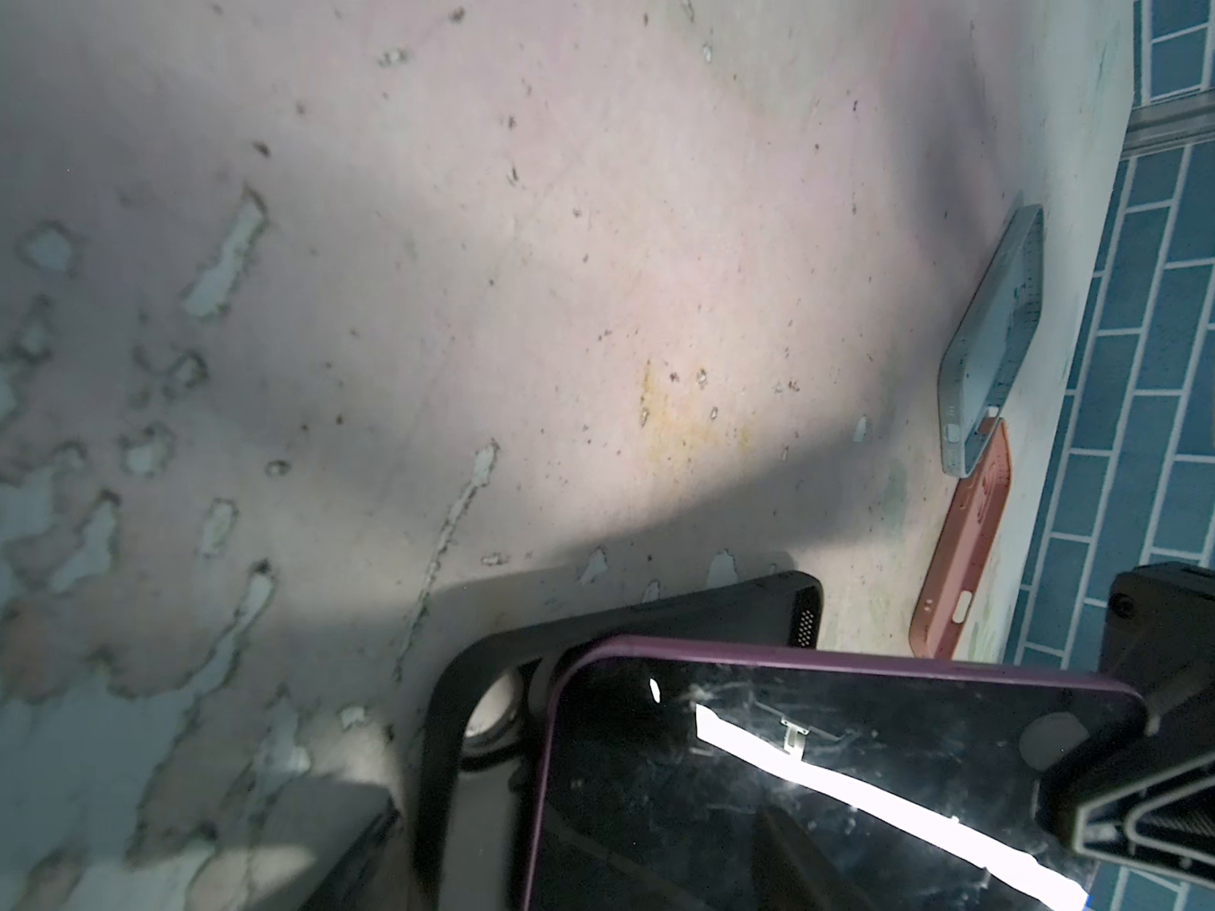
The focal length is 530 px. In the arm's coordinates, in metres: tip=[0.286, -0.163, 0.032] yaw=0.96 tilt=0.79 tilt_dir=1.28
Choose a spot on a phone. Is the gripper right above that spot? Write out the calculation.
Phone: at (908, 755)
Where the gripper would land: (530, 799)
Error right in the image: about 0.067 m
Error up in the image: about -0.002 m
Image right, in the arm's axes = (cos(yaw), sin(yaw)) = (cos(0.96), sin(0.96)) = (0.574, 0.819)
Image up, in the arm's axes = (-sin(yaw), cos(yaw)) = (-0.819, 0.574)
Move = error right * image right + error up * image up = 0.067 * (0.574, 0.819) + (-0.002) * (-0.819, 0.574) = (0.040, 0.054) m
Target = tip + move = (0.286, -0.163) + (0.040, 0.054) = (0.326, -0.109) m
Distance to move = sqrt(0.040^2 + 0.054^2) = 0.067 m
Lined up (within 0.02 m)? 0.067 >= 0.02, so no
